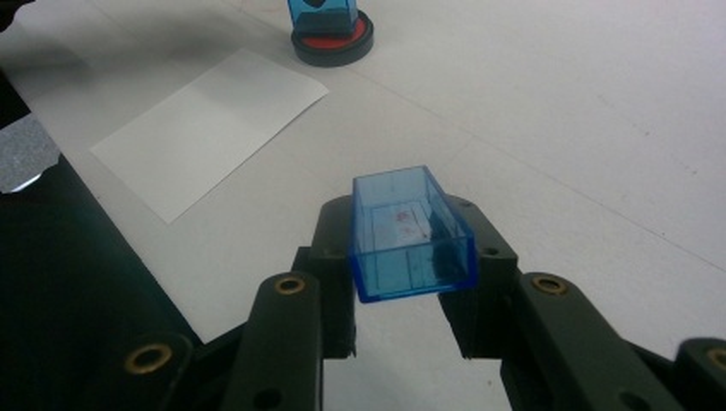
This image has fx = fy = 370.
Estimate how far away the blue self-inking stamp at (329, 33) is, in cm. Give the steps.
True size ≈ 6.4 cm
Edges: (293, 33), (372, 33)
Size in pixels = 372 - 293 = 79 px
Depth = focal length × true size / size in pixels = 370 × 6.4 / 79 = 30.0 cm
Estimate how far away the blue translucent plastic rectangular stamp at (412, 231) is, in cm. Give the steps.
True size ≈ 2.4 cm
Edges: (352, 240), (464, 224)
Size in pixels = √((464 - 352)² + (240 - 224)²) = 113 px
Depth = focal length × true size / size in pixels = 370 × 2.4 / 113 = 7.9 cm
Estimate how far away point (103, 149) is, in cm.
26.7
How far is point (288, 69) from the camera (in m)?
0.30
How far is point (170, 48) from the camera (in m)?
0.33
